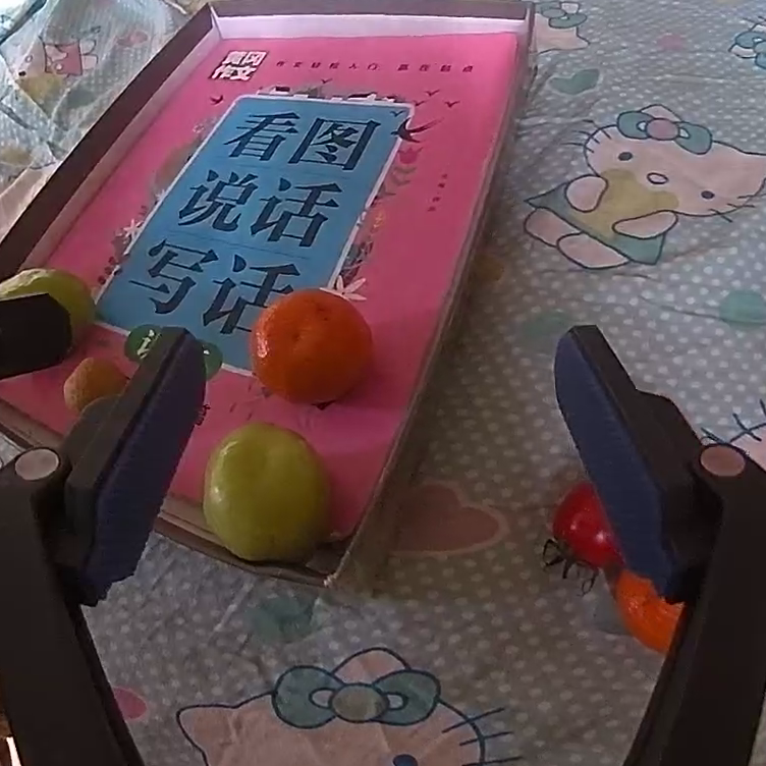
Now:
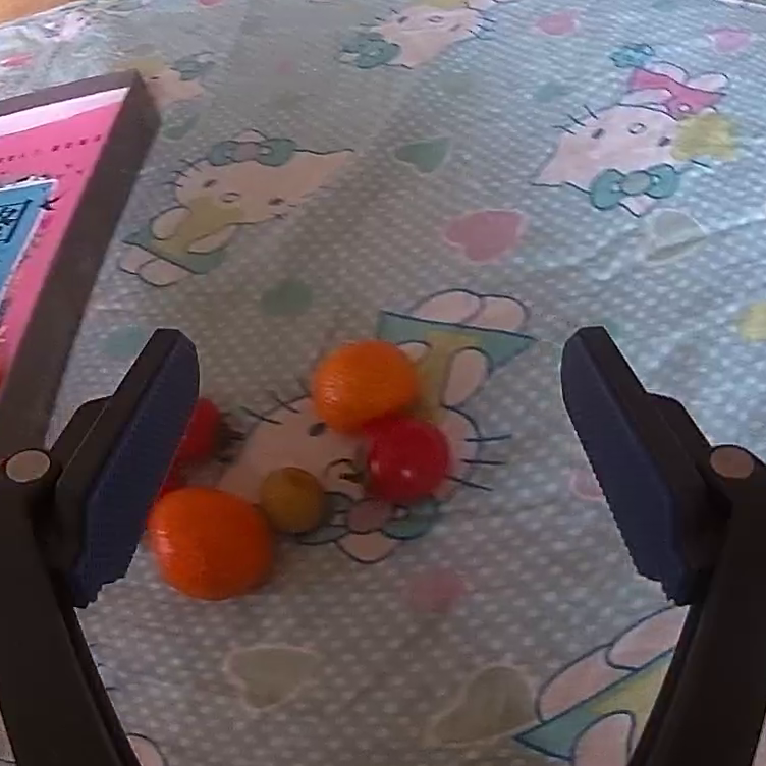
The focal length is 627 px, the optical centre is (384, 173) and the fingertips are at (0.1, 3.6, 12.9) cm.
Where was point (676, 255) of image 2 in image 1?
out of view
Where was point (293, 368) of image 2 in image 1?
[757, 390]
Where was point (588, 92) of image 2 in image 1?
out of view
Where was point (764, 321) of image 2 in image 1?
out of view
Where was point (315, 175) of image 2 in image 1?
[746, 176]
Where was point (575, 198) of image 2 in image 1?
out of view
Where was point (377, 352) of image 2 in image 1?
out of view
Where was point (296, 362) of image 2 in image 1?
[759, 384]
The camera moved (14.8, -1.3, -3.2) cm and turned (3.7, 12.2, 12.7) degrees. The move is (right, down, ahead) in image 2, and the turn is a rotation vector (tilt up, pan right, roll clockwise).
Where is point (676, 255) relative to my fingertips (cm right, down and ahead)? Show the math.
In image 1: out of view, so can't triangulate
Estimated depth ≈ 23.8 cm
Right of the camera ≈ 12.1 cm
Down from the camera ≈ 3.4 cm
From the fingertips = (right, down, depth) - fingertips = (12.1, 3.4, 23.8) - (0.1, 3.6, 12.9) = (12.0, -0.2, 10.9) cm
Between the fingers? no
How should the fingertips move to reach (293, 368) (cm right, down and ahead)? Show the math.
In image 1: (757, 390)
Lens distortion: too large to triangulate
Estimated depth ≈ 24.5 cm
Right of the camera ≈ -3.7 cm
Down from the camera ≈ 7.9 cm
From the fingertips = (right, down, depth) - fingertips = (-3.7, 7.9, 24.5) - (0.1, 3.6, 12.9) = (-3.8, 4.3, 11.6) cm
Between the fingers? no
